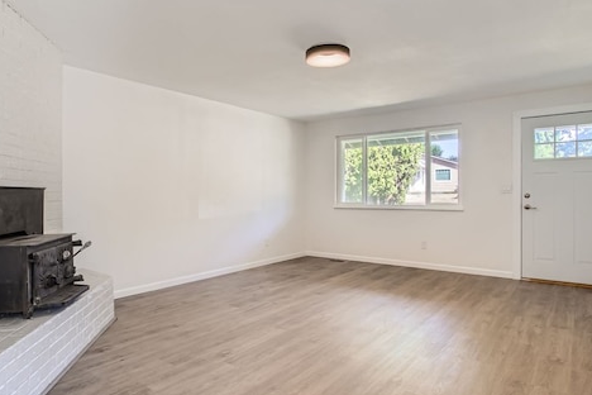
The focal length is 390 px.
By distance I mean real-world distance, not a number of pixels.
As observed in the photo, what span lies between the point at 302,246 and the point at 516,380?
15.2 ft

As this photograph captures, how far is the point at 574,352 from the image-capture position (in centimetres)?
272

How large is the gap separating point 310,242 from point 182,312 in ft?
11.7

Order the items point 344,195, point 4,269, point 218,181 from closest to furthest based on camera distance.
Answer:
1. point 4,269
2. point 218,181
3. point 344,195

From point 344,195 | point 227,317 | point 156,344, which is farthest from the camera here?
point 344,195

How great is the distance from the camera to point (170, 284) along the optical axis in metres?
4.44

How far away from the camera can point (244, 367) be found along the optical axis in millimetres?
2416

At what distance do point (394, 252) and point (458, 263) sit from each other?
911 mm

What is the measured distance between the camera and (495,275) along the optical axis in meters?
5.08

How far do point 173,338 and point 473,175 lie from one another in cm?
427

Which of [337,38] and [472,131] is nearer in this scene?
[337,38]

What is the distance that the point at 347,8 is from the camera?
8.42 feet

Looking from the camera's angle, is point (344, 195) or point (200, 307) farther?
point (344, 195)

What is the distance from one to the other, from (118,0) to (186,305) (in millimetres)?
2628

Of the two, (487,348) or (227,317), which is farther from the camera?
(227,317)

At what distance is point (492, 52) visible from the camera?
344 centimetres

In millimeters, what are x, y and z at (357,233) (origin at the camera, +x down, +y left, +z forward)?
(577, -973, 6285)

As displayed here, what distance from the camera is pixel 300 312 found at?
3.57 m

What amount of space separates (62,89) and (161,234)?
1.78 metres

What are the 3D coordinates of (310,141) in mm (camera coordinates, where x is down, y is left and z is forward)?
(-983, -240, 6781)

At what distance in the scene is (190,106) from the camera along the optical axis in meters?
4.68

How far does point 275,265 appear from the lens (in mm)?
5911

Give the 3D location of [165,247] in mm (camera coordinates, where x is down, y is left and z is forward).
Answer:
(573, 1512, 4399)
